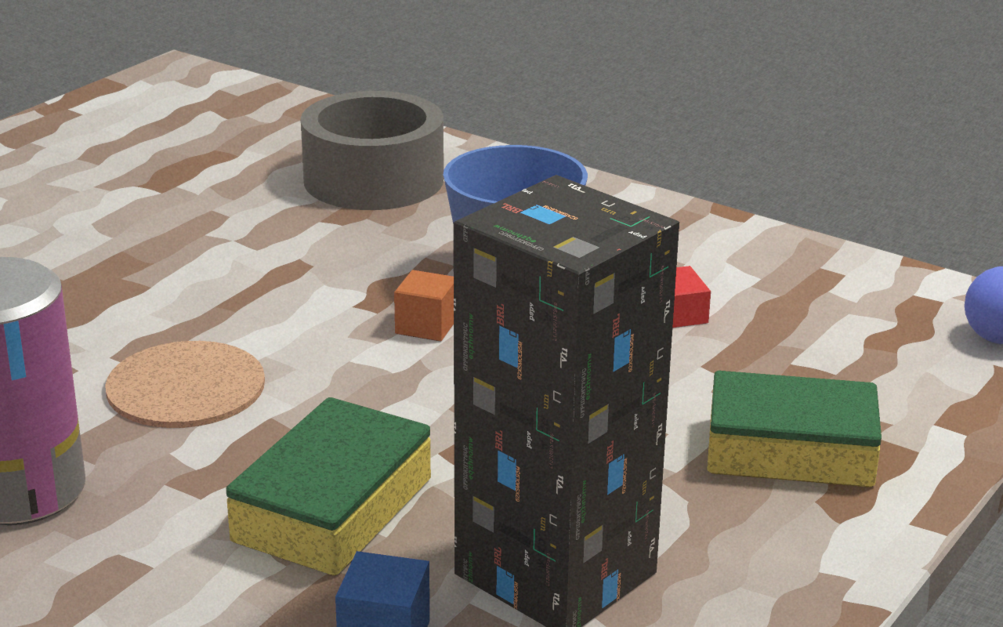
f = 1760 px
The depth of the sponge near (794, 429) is 912 millimeters.
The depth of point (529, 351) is 758 millimeters.
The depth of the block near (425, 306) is 1043 millimeters.
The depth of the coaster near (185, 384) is 998 millimeters.
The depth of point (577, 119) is 3302 millimeters.
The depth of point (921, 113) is 3346 millimeters.
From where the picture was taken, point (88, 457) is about 940 millimeters away.
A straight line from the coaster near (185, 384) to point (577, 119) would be 2361 millimeters long.
